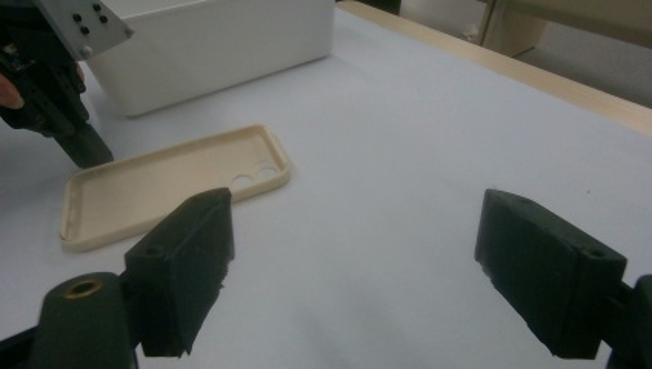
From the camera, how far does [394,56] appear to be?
1.409 ft

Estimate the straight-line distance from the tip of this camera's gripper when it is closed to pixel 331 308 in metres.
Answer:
0.11

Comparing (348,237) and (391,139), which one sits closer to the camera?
(348,237)

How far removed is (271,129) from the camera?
1.025 feet

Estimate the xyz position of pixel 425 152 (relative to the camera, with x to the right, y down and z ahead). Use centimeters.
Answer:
(8.8, -2.8, 29.4)

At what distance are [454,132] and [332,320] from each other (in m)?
0.21

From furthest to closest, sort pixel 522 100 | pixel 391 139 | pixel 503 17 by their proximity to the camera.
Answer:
pixel 503 17 → pixel 522 100 → pixel 391 139

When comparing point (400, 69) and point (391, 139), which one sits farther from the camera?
point (400, 69)

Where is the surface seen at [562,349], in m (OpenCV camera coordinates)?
(0.050, 0.035, 0.070)

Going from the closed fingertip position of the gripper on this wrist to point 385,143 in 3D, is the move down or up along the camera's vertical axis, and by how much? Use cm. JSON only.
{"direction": "up", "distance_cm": 4.4}

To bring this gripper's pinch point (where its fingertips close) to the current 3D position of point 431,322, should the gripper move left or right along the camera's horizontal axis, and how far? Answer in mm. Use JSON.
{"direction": "right", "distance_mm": 52}

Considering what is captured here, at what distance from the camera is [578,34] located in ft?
6.85

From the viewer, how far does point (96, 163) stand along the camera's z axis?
0.28 meters

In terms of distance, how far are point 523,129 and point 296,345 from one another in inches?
11.00

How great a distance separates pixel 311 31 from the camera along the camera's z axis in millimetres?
391

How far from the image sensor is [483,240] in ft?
0.32

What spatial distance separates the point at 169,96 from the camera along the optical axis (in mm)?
345

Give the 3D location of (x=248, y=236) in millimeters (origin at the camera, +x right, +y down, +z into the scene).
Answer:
(-54, 36, 237)

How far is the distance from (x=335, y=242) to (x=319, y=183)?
2.29 inches

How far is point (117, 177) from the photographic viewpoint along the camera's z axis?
0.28 m

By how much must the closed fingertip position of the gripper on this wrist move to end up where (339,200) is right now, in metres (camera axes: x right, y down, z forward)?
(0.002, 0.006, 0.145)

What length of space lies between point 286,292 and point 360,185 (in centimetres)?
10.5

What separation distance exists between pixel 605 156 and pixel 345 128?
0.23 m

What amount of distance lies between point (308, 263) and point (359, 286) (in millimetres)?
36

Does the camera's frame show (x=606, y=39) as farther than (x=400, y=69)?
Yes

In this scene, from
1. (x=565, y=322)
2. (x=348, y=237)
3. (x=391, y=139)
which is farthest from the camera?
(x=391, y=139)

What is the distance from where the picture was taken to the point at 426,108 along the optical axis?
0.34m
